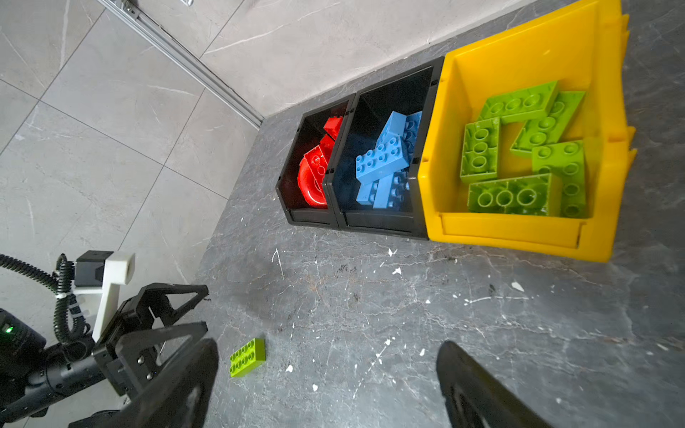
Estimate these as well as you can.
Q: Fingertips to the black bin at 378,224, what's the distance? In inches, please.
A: Approx. 7.9 in
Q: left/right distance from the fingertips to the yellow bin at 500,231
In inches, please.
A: 5.7 in to the right
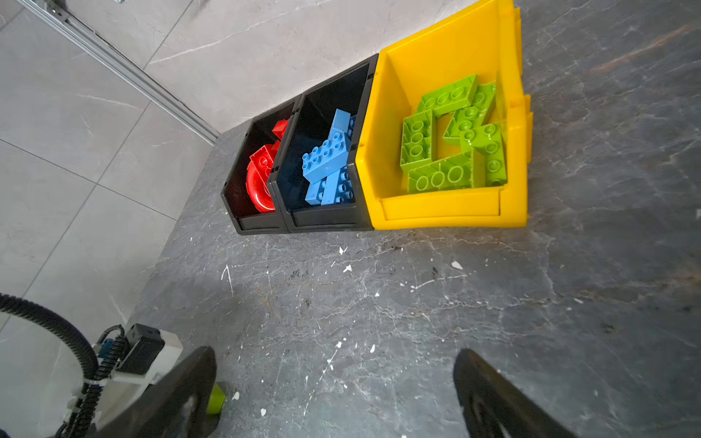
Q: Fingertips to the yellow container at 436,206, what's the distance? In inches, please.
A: Approx. 5.8 in
